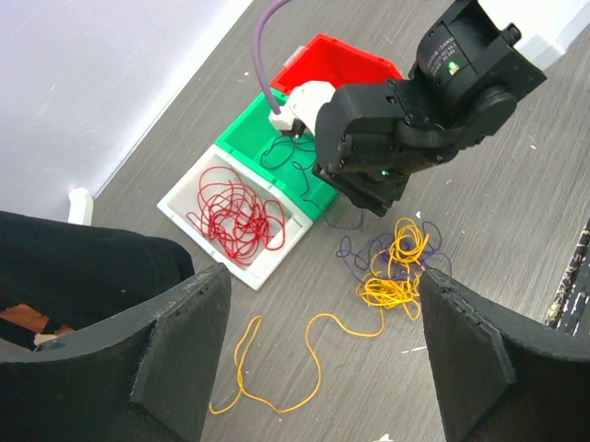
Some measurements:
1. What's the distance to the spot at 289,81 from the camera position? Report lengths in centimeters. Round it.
Approximately 62 centimeters
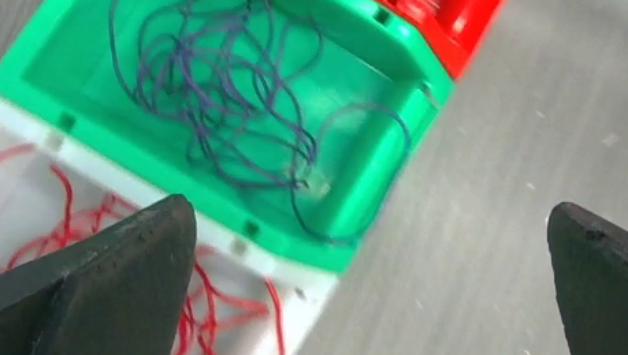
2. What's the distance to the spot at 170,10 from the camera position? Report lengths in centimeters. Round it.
Approximately 33 centimeters
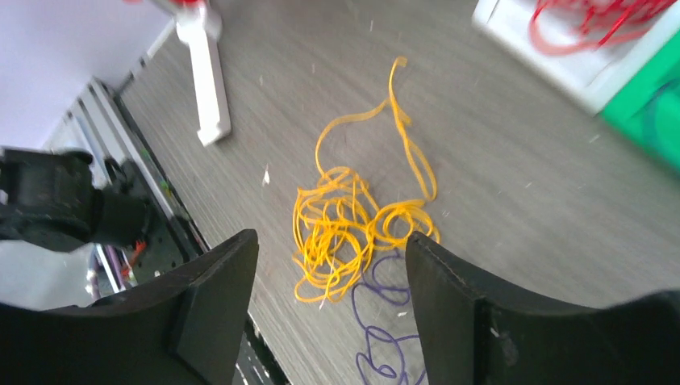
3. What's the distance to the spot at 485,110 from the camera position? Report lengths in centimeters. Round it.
Approximately 28 centimeters
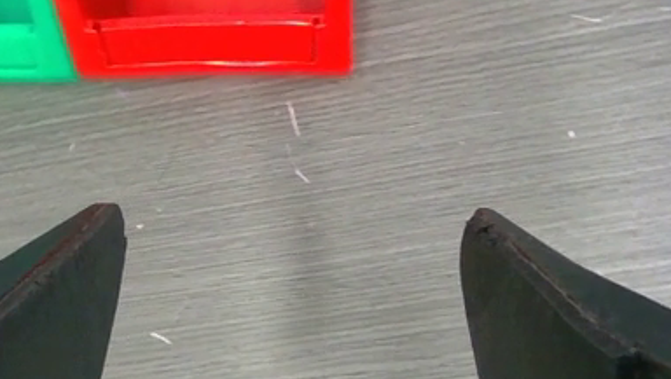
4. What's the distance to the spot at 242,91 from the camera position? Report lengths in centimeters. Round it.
Approximately 35 centimeters
